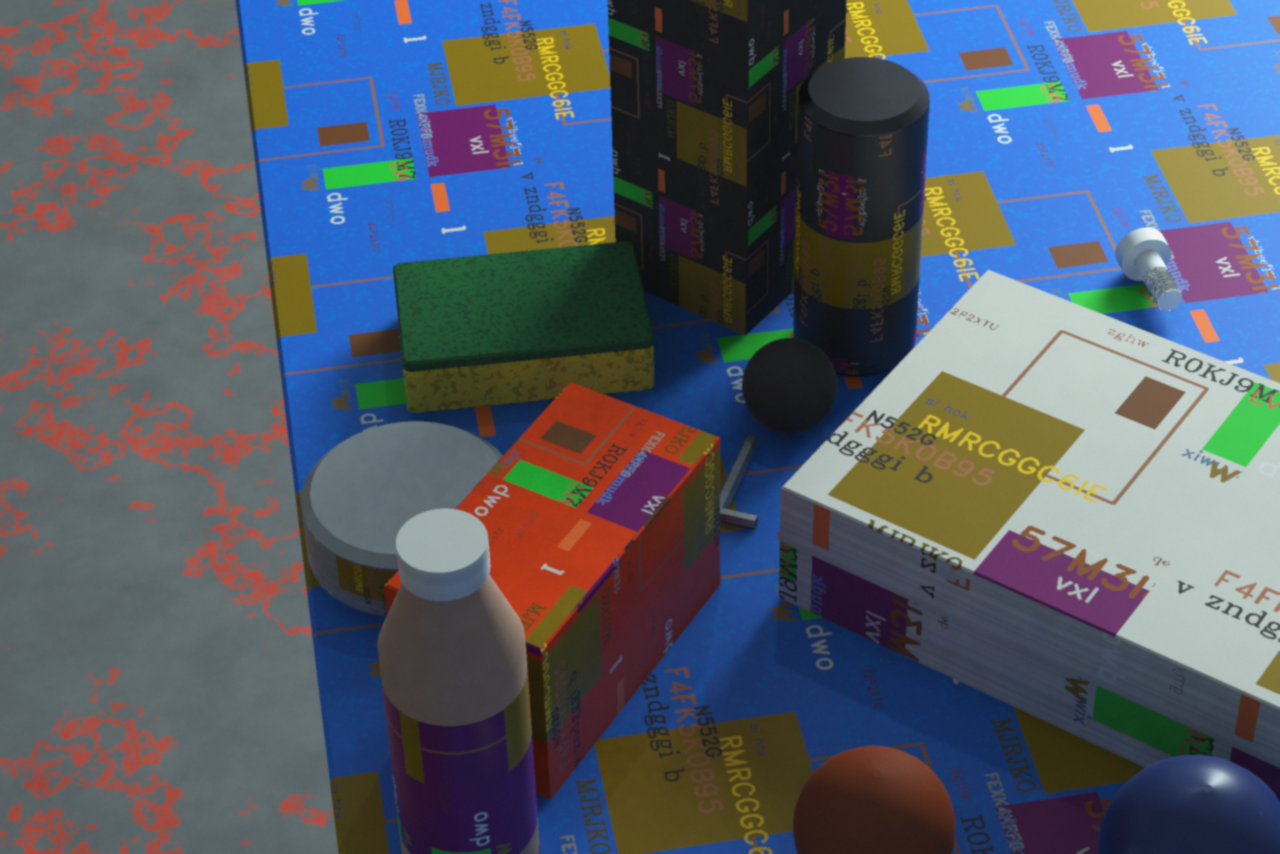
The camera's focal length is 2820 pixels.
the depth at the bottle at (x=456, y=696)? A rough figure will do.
93 cm.
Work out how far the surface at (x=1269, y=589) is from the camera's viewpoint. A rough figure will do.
102 cm.
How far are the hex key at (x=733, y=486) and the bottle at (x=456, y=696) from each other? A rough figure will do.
25 cm.
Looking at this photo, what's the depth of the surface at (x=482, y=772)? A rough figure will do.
96 cm.
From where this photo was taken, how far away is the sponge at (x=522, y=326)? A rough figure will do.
119 cm.
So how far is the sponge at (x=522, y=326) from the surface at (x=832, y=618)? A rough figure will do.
20 cm.
